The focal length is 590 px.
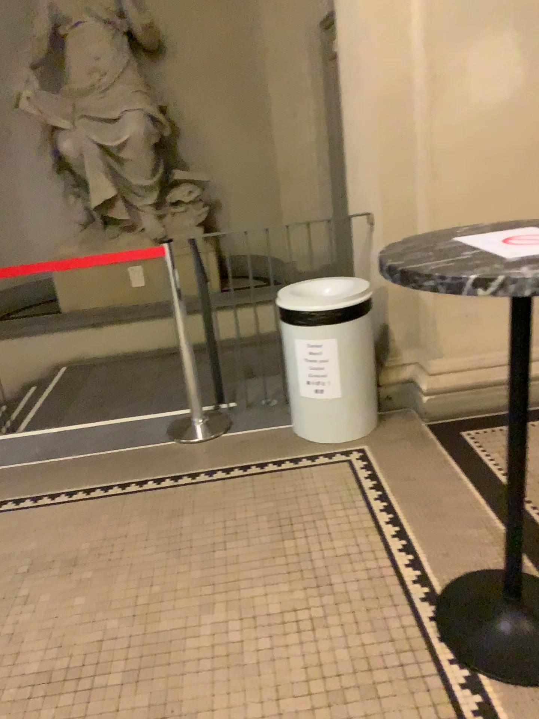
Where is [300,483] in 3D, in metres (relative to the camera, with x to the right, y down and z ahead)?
(0.14, 0.57, 2.58)

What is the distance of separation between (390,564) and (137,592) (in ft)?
2.85

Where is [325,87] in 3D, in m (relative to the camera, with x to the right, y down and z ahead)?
(0.46, -2.11, 4.72)

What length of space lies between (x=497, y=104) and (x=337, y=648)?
2262mm

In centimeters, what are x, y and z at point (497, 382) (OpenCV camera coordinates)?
(113, 15, 292)

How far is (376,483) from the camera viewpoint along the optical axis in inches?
98.0

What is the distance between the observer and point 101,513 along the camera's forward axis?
2521mm

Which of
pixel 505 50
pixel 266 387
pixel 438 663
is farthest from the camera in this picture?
pixel 266 387

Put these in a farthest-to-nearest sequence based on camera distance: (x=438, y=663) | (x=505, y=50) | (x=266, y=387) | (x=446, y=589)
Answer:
1. (x=266, y=387)
2. (x=505, y=50)
3. (x=446, y=589)
4. (x=438, y=663)

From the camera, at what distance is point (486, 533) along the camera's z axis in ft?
6.84

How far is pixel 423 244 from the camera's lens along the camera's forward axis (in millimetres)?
1511

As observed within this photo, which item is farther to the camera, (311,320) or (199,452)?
(199,452)

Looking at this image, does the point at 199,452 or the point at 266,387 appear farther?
the point at 266,387

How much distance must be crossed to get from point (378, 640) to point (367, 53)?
7.78 feet

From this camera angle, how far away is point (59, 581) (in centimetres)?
214

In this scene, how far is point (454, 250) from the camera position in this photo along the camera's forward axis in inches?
54.4

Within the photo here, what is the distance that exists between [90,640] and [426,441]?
167cm

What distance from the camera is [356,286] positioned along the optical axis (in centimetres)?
274

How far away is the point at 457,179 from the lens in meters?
2.69

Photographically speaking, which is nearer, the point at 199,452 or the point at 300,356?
the point at 300,356

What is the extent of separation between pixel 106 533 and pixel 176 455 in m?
0.65

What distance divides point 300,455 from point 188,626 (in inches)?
42.9

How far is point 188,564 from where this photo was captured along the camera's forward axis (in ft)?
7.01
